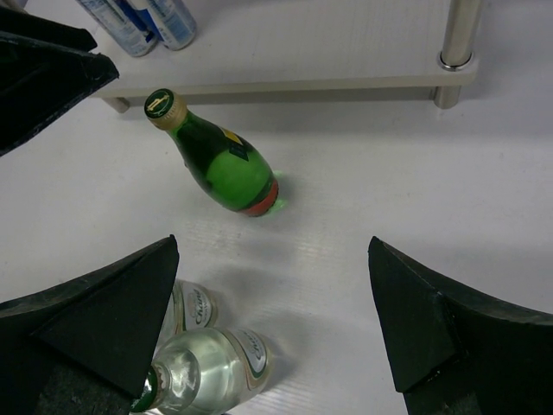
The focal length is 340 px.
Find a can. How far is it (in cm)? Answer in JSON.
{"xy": [116, 16], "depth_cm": 39.8}
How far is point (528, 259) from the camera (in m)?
0.30
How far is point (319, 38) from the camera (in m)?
0.37
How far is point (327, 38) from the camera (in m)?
0.37
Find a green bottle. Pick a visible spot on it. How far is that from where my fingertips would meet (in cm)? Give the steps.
Where the fingertips would meet: pixel (271, 248), depth ~ 14.9 cm
Green bottle: pixel (225, 164), depth ~ 29.5 cm
Ahead = object depth - fingertip depth = 29.5 - 14.9 = 14.6 cm
Right of the fingertips ~ -4.5 cm
Down from the fingertips ~ -5.4 cm
Distance = sqrt(ahead**2 + right**2 + down**2) = sqrt(14.6**2 + (-4.5)**2 + (-5.4)**2) = 16.2 cm
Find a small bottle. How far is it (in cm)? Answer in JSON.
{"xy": [208, 371], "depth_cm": 23.2}
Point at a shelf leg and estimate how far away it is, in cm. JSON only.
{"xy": [458, 55], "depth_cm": 29.6}
